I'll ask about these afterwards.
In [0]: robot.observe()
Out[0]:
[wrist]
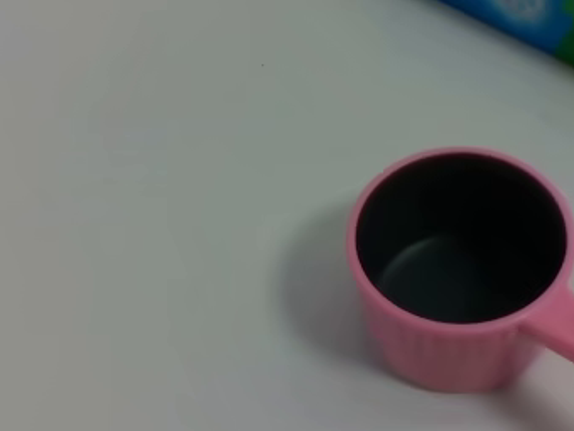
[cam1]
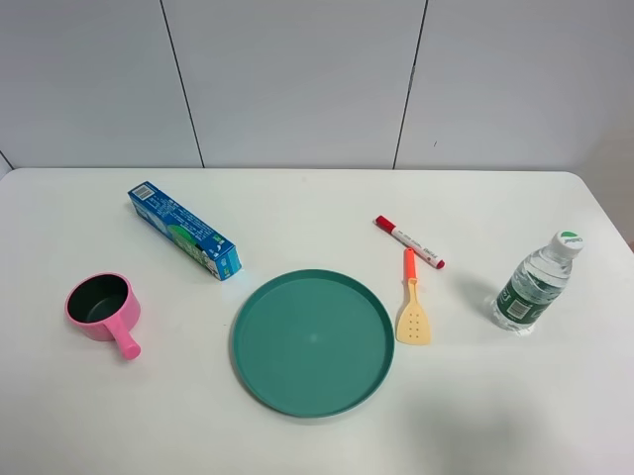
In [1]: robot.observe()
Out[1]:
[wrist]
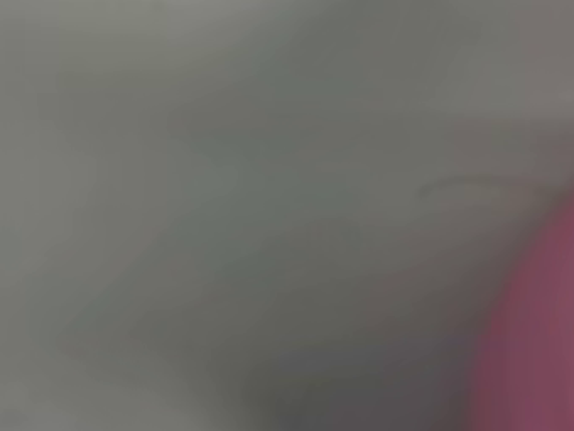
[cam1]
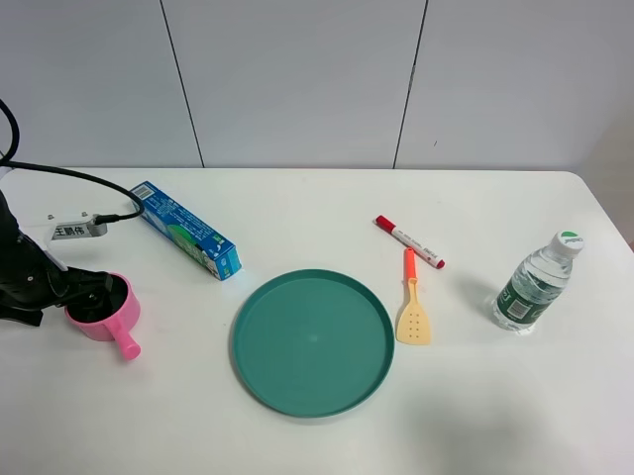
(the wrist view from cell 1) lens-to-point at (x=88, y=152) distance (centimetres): 14.1
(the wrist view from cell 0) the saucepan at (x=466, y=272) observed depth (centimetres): 44.5
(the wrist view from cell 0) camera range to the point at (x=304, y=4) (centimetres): 57.6
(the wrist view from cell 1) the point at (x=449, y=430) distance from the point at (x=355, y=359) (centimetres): 1.7
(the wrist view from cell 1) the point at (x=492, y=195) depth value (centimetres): 13.8
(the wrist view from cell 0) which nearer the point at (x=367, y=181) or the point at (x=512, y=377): point at (x=512, y=377)
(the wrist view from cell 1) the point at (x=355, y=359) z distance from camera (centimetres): 14.6
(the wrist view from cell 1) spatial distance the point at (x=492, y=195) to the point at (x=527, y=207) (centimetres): 0.5
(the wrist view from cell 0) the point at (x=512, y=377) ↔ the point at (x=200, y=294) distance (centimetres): 14.1
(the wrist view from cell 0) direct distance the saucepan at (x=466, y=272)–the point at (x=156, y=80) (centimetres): 20.3
